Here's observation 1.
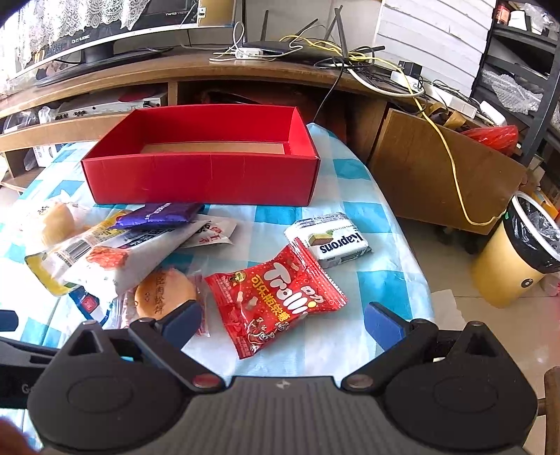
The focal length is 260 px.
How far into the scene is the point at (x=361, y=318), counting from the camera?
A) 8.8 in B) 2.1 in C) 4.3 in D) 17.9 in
A) 8.8 in
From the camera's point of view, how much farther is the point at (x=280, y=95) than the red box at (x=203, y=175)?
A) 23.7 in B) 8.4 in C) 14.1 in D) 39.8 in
B) 8.4 in
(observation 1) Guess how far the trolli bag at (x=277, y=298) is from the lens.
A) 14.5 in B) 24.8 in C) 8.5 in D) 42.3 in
C) 8.5 in
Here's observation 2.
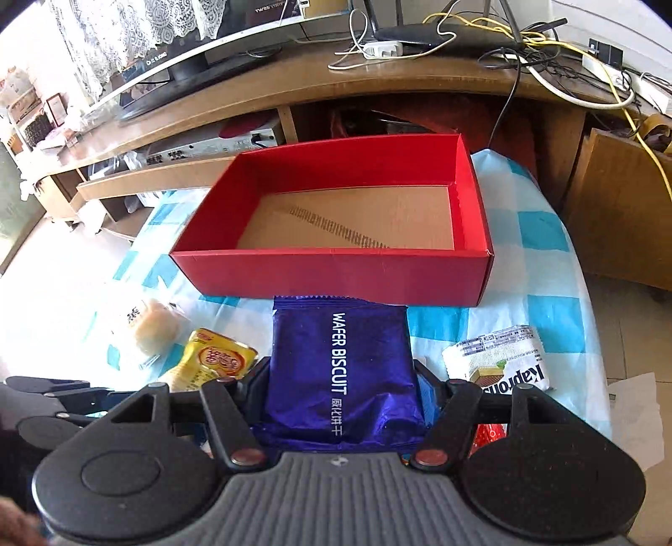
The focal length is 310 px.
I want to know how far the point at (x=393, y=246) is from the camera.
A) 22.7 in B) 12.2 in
B) 12.2 in
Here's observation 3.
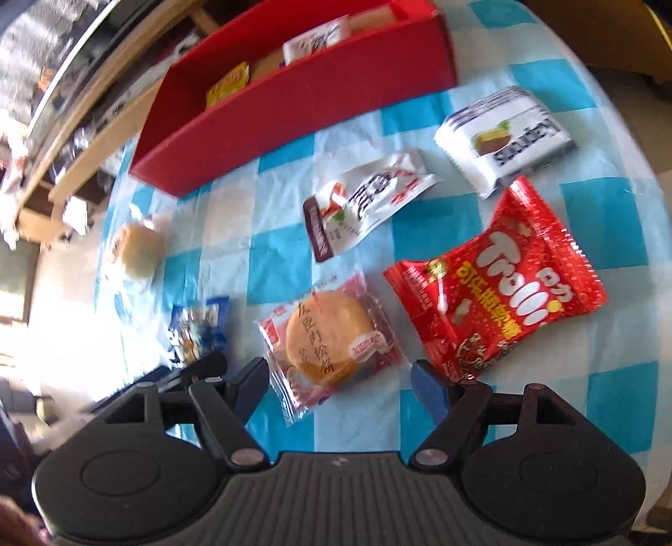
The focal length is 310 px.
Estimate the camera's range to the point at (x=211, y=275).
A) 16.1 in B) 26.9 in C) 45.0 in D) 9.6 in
D) 9.6 in
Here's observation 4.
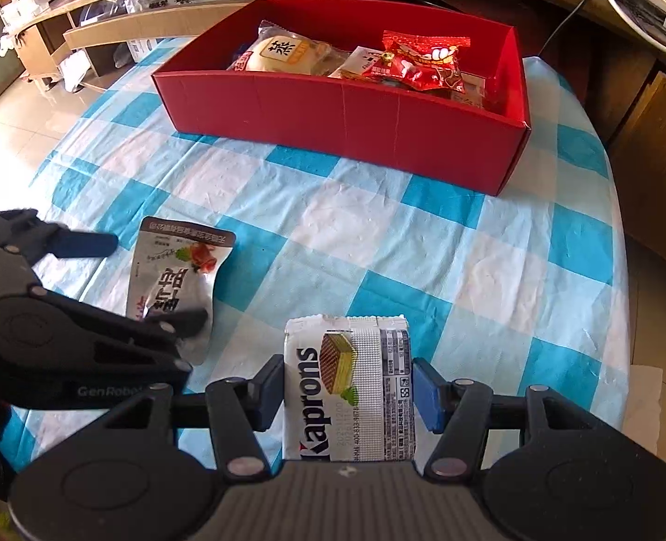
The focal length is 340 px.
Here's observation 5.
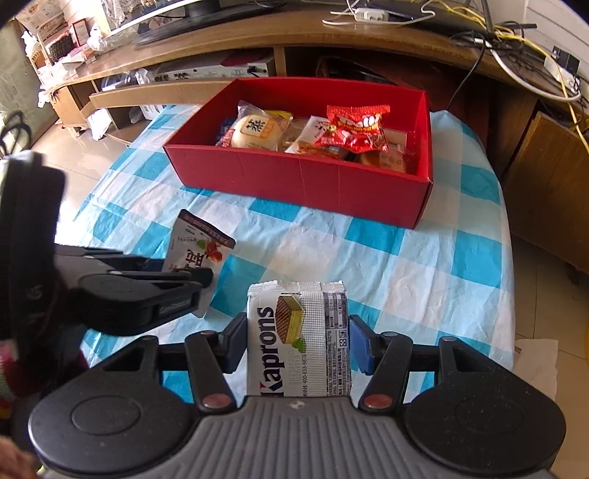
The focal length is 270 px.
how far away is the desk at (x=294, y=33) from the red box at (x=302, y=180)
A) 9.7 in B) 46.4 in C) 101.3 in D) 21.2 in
A) 9.7 in
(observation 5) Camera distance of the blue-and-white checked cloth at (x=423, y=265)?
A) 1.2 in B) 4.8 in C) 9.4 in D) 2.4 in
C) 9.4 in
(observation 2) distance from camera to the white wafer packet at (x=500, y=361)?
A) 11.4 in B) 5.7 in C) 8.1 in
C) 8.1 in
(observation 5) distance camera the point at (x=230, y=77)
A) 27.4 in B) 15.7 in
B) 15.7 in
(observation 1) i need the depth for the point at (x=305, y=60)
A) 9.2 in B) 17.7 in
B) 17.7 in
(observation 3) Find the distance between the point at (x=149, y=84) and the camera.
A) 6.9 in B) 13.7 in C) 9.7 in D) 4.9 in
B) 13.7 in
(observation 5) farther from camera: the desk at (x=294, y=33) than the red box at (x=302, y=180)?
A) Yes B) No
A) Yes
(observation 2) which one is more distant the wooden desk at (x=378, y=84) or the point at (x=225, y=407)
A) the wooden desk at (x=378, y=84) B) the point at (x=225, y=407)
A) the wooden desk at (x=378, y=84)
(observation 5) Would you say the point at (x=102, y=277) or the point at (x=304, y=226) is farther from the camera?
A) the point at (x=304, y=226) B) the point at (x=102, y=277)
A) the point at (x=304, y=226)
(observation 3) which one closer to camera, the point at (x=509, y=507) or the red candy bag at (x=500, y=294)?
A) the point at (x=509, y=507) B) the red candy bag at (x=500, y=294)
A) the point at (x=509, y=507)
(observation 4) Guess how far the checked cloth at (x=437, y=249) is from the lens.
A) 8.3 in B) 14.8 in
A) 8.3 in
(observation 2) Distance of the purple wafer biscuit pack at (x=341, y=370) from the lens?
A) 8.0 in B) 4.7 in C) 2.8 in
B) 4.7 in
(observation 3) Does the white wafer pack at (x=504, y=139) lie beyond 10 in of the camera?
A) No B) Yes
A) No
